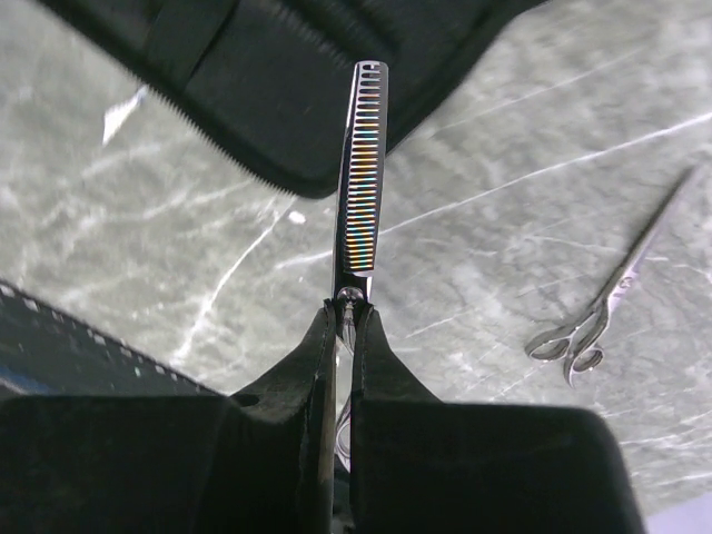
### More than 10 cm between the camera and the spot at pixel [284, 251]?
Yes

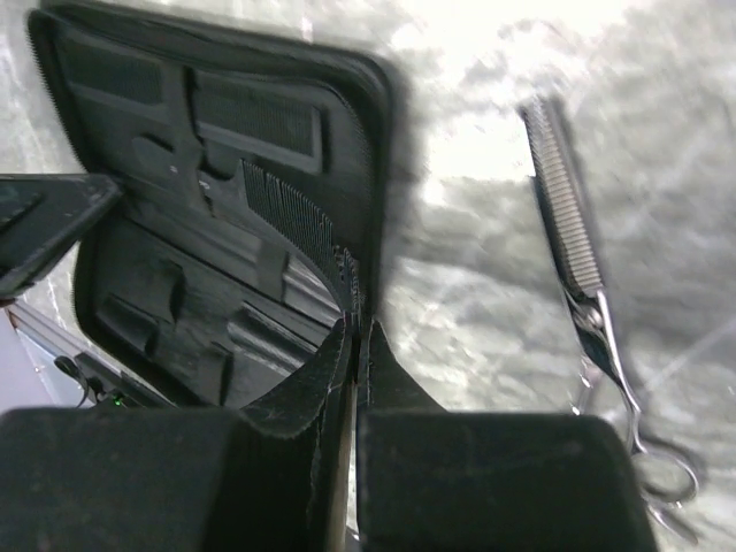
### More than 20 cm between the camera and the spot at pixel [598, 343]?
No

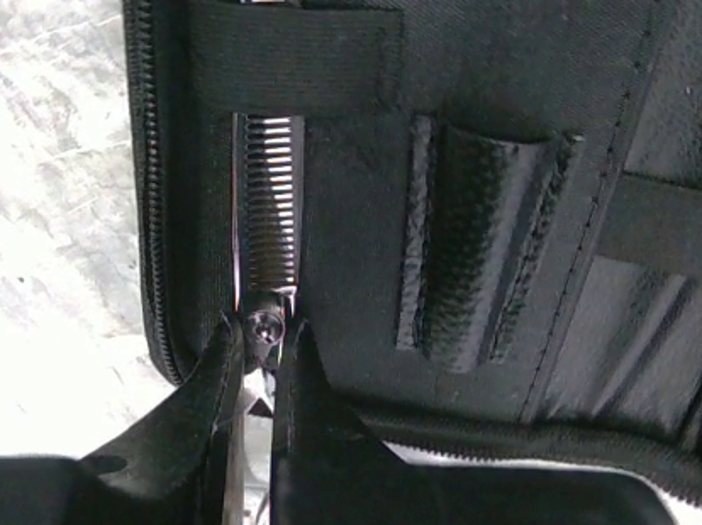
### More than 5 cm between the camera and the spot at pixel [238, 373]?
Yes

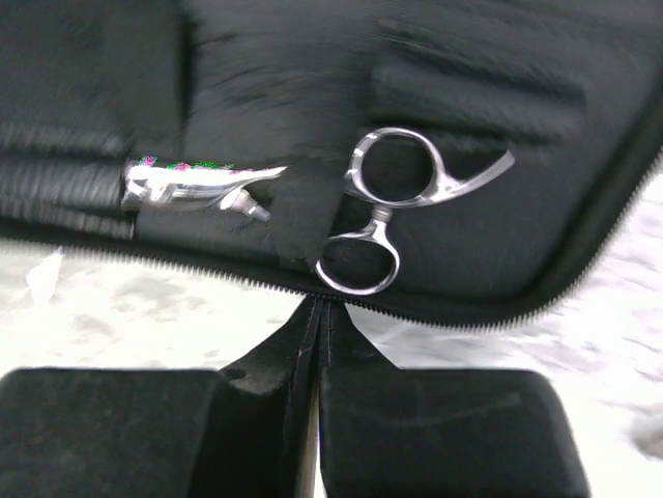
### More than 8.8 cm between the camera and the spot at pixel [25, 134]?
Yes

